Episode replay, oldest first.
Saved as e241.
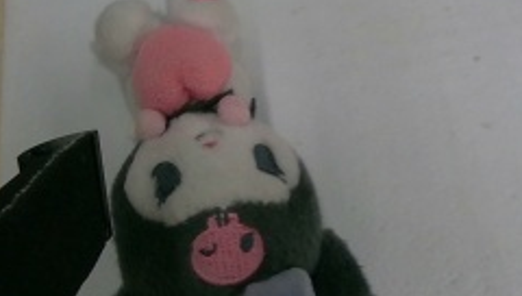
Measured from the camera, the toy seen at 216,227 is 4.7 inches away.
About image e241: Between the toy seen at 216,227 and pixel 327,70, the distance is 4.0 inches.
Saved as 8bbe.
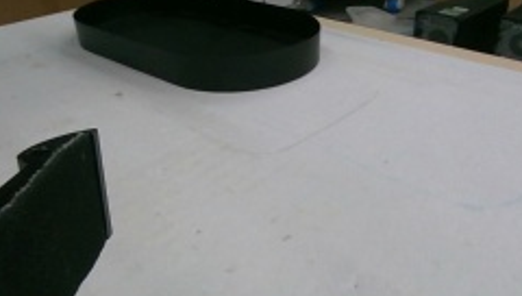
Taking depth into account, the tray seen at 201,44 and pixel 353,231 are 12.4 inches apart.
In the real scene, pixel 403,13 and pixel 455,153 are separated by 106.3 inches, point to point.
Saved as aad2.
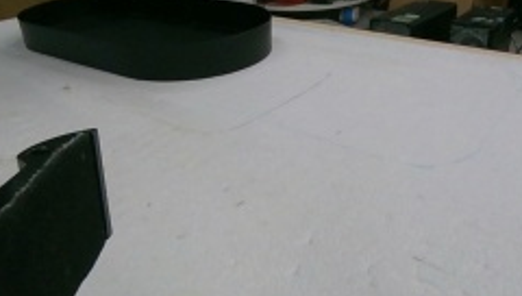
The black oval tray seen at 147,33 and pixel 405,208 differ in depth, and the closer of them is pixel 405,208.
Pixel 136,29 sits 20.9 inches from the camera.
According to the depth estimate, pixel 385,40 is 17.4 inches from the camera.
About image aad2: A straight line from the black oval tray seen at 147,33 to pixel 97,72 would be 4.5 inches long.
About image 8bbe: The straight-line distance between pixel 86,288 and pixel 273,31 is 13.8 inches.
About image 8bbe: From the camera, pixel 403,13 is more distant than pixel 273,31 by 89.0 inches.
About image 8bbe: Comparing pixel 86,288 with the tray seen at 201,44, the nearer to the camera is pixel 86,288.
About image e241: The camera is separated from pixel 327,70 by 7.8 inches.
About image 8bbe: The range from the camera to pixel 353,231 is 9.2 inches.
